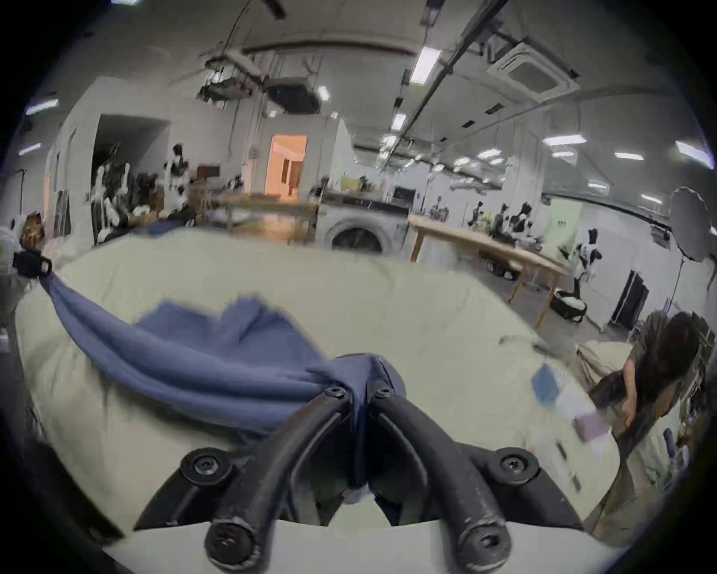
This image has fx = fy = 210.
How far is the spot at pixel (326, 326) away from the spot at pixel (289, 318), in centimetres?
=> 8.3
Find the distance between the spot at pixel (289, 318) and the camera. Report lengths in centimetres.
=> 44.1
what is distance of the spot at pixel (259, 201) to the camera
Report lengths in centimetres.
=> 132.7
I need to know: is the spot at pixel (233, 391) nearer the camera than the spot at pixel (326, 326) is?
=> Yes
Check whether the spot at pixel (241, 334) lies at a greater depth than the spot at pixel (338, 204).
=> No
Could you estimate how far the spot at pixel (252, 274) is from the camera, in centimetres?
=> 59.2
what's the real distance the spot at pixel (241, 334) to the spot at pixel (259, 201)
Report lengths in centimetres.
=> 130.8
